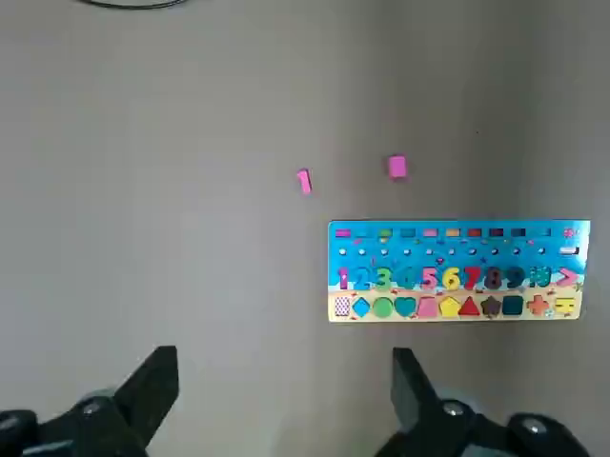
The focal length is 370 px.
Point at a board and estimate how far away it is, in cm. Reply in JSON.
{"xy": [395, 270], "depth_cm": 63.4}
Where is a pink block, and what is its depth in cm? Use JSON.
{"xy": [396, 162], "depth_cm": 60.1}
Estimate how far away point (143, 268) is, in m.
0.635
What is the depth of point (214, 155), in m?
0.606
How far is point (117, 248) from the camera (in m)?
0.629
